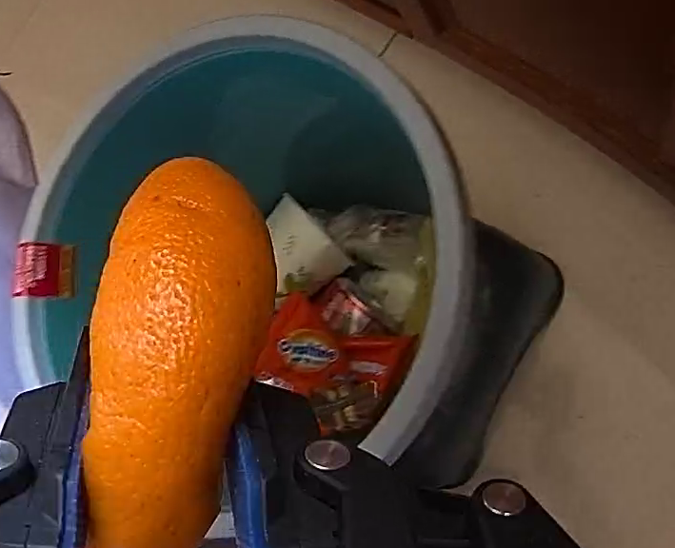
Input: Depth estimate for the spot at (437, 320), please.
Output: approx. 0.201 metres
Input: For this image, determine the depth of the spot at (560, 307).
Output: approx. 0.587 metres
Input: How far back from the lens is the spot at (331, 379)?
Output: approx. 0.363 metres
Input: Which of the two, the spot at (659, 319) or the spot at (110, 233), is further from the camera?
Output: the spot at (659, 319)
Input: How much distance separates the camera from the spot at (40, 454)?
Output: approx. 0.075 metres
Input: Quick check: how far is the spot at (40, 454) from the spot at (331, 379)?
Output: approx. 0.293 metres
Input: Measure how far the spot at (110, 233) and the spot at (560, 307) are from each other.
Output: approx. 0.456 metres
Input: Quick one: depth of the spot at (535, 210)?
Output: approx. 0.610 metres
